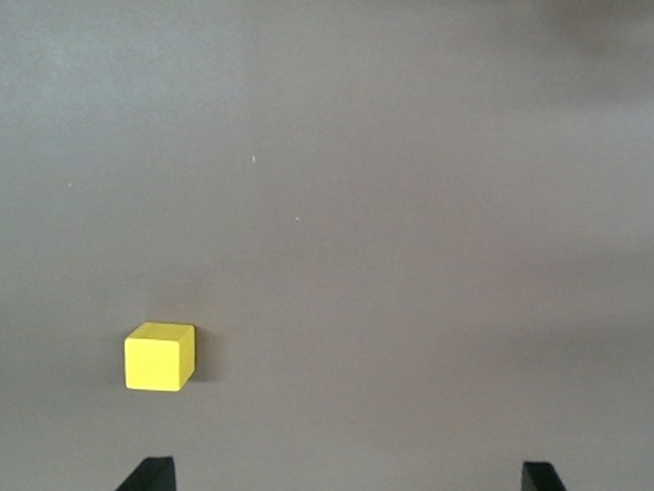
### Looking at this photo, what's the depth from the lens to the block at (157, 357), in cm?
54.6 centimeters

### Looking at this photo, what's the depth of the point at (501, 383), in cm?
57.6 centimeters

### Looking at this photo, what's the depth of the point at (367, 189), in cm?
55.5 centimeters

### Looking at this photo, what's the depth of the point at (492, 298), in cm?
56.2 centimeters

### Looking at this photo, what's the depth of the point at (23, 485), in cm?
64.0 centimeters

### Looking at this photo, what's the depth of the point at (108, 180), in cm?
57.5 centimeters

